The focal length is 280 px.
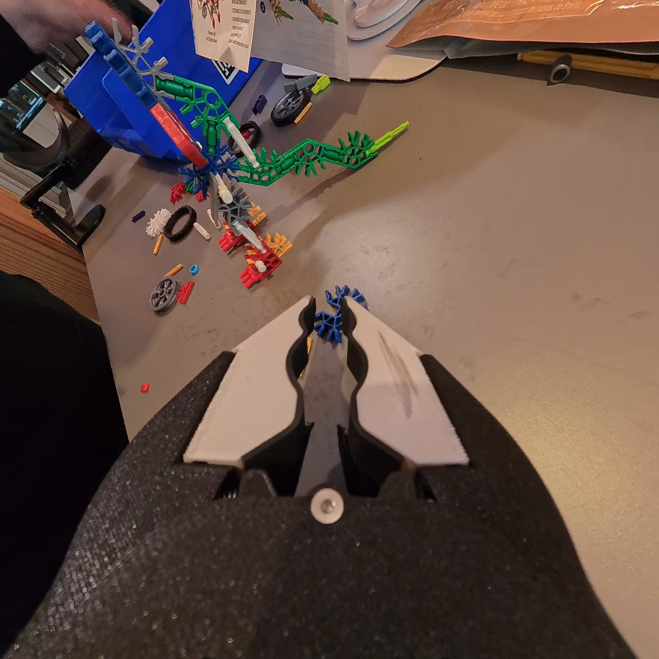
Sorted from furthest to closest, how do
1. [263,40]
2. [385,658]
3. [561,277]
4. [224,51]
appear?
[263,40] > [224,51] > [561,277] > [385,658]

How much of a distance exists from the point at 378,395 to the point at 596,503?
9.7cm

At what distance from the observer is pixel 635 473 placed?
100mm

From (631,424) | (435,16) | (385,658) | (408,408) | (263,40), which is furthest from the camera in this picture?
(263,40)

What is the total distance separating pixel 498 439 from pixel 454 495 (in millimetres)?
21

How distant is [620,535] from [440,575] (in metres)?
0.104

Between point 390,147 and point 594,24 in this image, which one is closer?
point 594,24

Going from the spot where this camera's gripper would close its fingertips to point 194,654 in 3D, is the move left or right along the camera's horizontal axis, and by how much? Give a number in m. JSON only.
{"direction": "left", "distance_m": 0.018}

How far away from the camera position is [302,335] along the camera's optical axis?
0.104 meters

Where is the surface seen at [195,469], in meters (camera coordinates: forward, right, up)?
(0.061, -0.029, -0.031)

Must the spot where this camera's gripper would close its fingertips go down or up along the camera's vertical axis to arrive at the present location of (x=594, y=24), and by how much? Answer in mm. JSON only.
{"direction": "up", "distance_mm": 146}

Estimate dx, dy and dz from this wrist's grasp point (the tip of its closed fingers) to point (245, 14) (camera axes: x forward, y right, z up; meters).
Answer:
(0.015, -0.052, 0.176)

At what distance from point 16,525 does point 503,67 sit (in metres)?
0.461

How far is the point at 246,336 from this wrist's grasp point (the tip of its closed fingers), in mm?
89

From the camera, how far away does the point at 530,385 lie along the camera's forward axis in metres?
0.122

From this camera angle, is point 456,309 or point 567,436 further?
point 456,309

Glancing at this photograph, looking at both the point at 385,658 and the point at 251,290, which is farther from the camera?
the point at 251,290

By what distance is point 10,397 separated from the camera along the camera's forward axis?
0.676 feet

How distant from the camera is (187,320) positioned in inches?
9.85

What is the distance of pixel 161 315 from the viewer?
10.72 inches

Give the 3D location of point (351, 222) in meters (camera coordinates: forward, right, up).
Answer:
(0.204, 0.016, 0.079)

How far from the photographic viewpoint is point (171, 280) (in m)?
0.278

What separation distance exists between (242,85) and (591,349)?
1.579 ft

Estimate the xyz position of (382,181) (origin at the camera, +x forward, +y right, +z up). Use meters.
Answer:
(0.205, 0.039, 0.109)

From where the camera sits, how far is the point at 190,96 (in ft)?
0.500

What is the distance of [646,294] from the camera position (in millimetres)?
116

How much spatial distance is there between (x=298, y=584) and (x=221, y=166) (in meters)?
0.215
